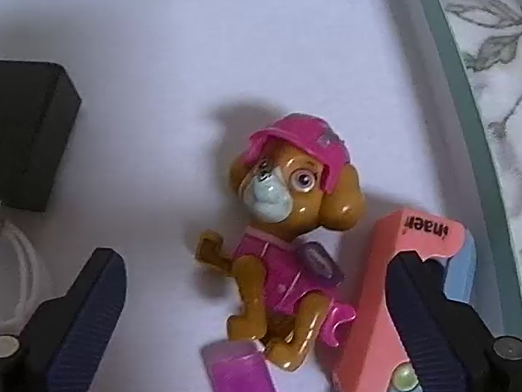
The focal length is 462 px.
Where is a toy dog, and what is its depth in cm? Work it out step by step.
Location: (287, 204)
Edges: (269, 359), (289, 114)
Size in the image = √((289 - 269)² + (359 - 114)²) = 246 px
Real size ≈ 7.9 cm
Depth = focal length · real size / size in the image = 462 · 7.9 / 246 = 14.8 cm
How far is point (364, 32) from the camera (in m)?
0.20
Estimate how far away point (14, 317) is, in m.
0.13
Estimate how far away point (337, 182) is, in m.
0.14
